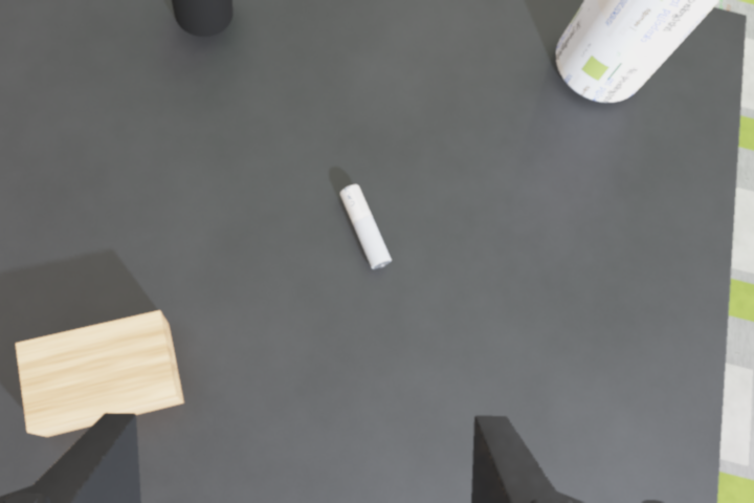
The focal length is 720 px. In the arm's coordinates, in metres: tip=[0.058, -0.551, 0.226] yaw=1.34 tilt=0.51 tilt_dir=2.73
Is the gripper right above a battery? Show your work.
Battery: pixel (366, 226)
Going straight down, the gripper lands at: (287, 477)
Offset right in the image ≈ 0.036 m
Offset up in the image ≈ 0.122 m
Image right, in the arm's axes = (cos(yaw), sin(yaw)) = (cos(1.34), sin(1.34)) = (0.229, 0.973)
Image up, in the arm's axes = (-sin(yaw), cos(yaw)) = (-0.973, 0.229)
Move = offset right × image right + offset up × image up = 0.036 × (0.229, 0.973) + 0.122 × (-0.973, 0.229) = (-0.110, 0.063) m
New position = tip + move = (0.058, -0.551) + (-0.110, 0.063) = (-0.052, -0.488) m
Distance to move = √((-0.110)² + 0.063²) = 0.127 m
Lined up (within 0.02 m)? 0.127 ≥ 0.02, so no
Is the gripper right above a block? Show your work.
Block: pixel (97, 373)
Going straight down, the gripper lands at: (287, 477)
Offset right in the image ≈ -0.085 m
Offset up in the image ≈ 0.042 m
Image right, in the arm's axes = (cos(yaw), sin(yaw)) = (cos(1.34), sin(1.34)) = (0.229, 0.973)
Image up, in the arm's axes = (-sin(yaw), cos(yaw)) = (-0.973, 0.229)
Move = offset right × image right + offset up × image up = -0.085 × (0.229, 0.973) + 0.042 × (-0.973, 0.229) = (-0.060, -0.073) m
New position = tip + move = (0.058, -0.551) + (-0.060, -0.073) = (-0.002, -0.624) m
Distance to move = √((-0.060)² + (-0.073)²) = 0.094 m
Lined up (within 0.02 m)? 0.094 ≥ 0.02, so no
